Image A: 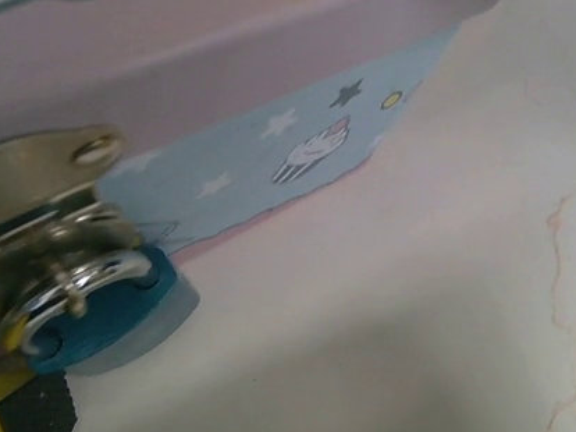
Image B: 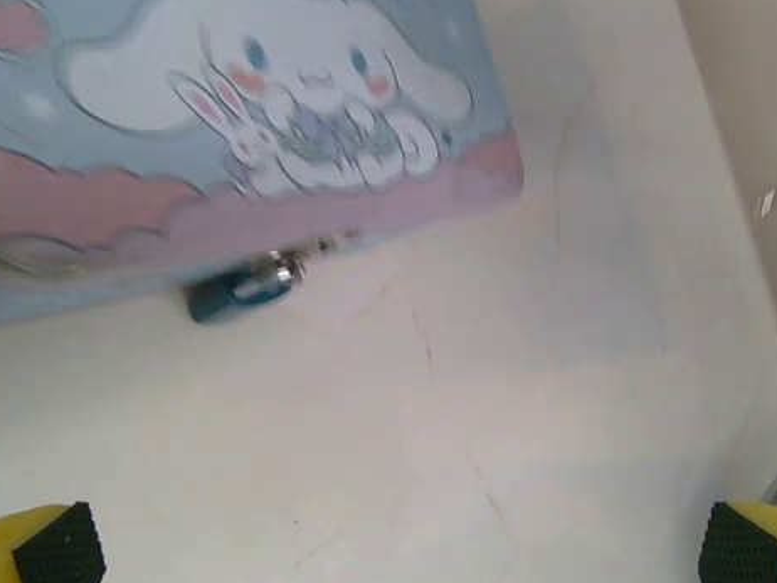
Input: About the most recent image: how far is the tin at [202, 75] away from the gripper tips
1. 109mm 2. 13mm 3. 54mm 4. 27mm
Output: 1
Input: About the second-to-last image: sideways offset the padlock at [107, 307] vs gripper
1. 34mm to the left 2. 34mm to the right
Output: 1
